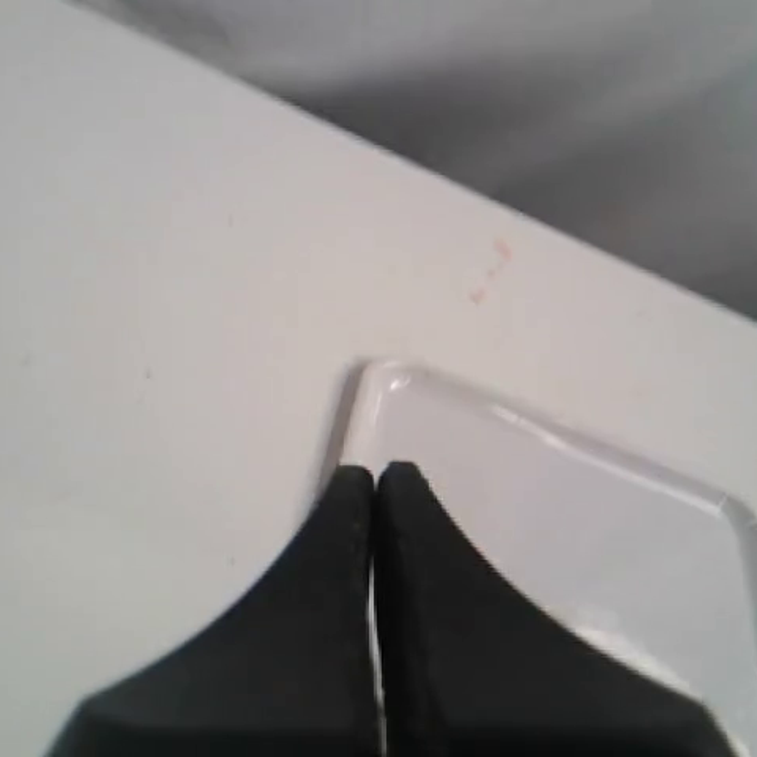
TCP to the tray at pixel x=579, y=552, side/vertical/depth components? right: 11.1 centimetres, down: 18.2 centimetres and forward: 25.4 centimetres
